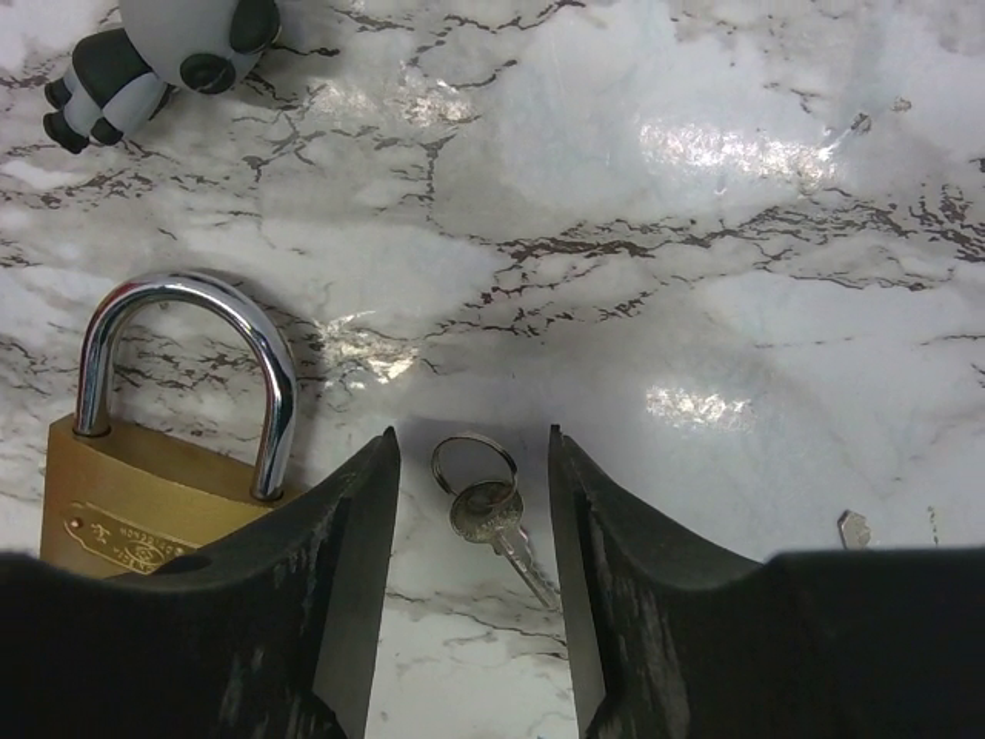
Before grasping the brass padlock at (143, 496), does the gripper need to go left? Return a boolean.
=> true
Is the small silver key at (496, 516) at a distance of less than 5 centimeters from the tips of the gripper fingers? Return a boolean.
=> true
